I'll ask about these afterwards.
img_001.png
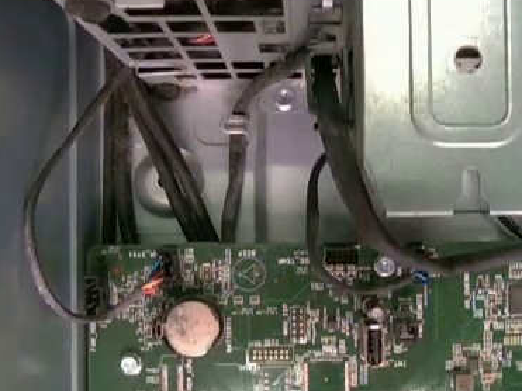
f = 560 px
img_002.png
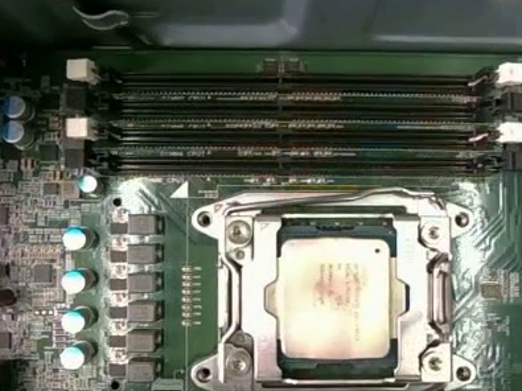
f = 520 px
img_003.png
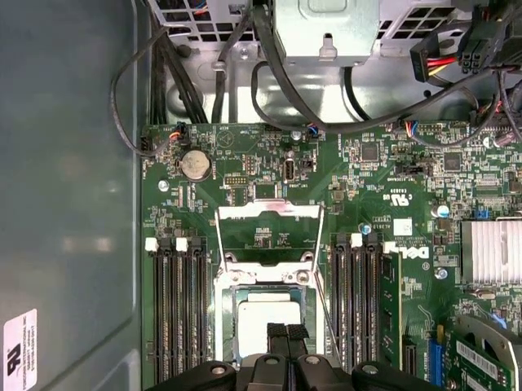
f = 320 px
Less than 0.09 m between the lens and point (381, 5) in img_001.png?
No

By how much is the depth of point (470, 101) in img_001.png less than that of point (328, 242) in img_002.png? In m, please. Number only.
0.06

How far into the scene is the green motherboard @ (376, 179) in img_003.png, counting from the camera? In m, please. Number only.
0.23

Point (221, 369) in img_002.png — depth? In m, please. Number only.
0.18

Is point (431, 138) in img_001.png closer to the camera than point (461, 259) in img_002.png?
Yes

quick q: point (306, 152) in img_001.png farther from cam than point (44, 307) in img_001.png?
Yes

